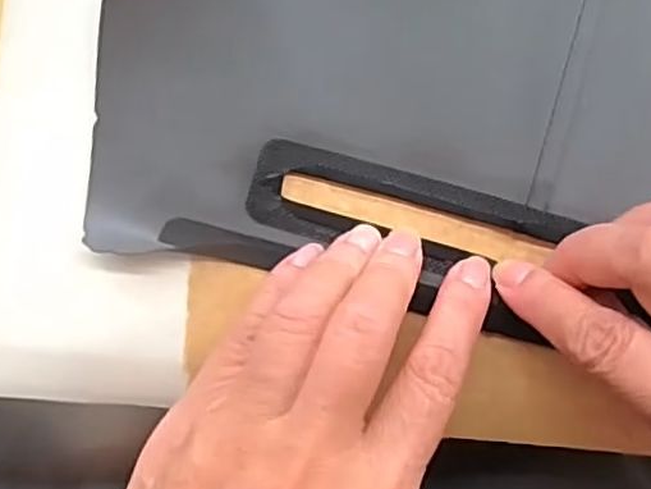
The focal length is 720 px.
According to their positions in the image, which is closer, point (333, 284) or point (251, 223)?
point (333, 284)

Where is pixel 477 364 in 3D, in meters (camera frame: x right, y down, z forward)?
(0.055, 0.042, 0.259)

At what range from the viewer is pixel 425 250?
25.0 centimetres

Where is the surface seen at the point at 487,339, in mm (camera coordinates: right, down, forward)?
(59, 34, 258)

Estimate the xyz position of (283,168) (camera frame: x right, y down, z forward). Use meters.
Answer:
(-0.013, -0.026, 0.250)

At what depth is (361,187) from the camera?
0.823 feet

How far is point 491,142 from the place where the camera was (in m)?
0.244

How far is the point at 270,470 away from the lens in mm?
203

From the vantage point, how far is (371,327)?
205mm

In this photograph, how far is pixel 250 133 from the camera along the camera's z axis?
0.250 metres

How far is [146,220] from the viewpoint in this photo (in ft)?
0.831

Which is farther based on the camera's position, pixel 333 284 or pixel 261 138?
pixel 261 138

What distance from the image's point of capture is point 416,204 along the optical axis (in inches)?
9.85

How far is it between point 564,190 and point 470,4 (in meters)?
0.072

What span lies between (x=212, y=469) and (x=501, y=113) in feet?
0.462

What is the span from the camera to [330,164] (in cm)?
25.0

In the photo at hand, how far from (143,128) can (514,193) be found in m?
0.125

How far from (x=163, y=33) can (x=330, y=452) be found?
139mm

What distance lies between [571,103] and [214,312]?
0.142m

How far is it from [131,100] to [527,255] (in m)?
0.143
